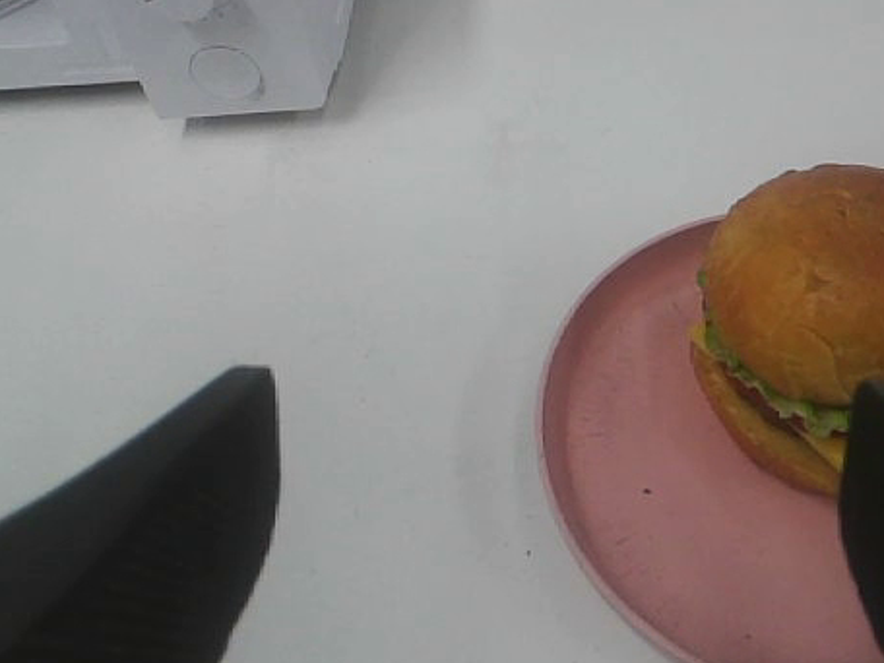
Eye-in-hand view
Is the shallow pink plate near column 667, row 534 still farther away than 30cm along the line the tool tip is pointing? no
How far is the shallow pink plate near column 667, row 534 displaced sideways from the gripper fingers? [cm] 4cm to the right
